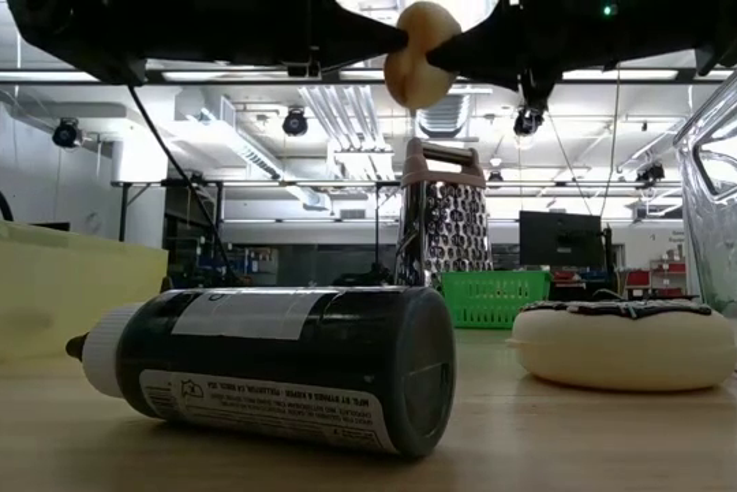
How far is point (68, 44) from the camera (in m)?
0.32
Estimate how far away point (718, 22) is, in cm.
30.3
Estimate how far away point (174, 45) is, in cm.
32.5
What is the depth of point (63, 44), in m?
0.32
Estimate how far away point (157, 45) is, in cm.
32.3
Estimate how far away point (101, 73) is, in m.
0.35
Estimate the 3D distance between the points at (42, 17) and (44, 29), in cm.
0.8
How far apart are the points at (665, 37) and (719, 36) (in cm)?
3.3
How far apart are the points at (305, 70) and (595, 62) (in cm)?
25.4
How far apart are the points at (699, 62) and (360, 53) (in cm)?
25.6
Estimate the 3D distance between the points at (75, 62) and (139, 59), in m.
0.05
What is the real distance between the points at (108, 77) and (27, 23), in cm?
5.6
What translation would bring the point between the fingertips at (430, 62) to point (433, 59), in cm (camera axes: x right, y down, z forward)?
0.2, 0.1, -0.7
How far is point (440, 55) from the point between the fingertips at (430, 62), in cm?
1.3
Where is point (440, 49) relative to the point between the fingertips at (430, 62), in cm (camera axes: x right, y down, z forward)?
0.8, -0.6, -1.0
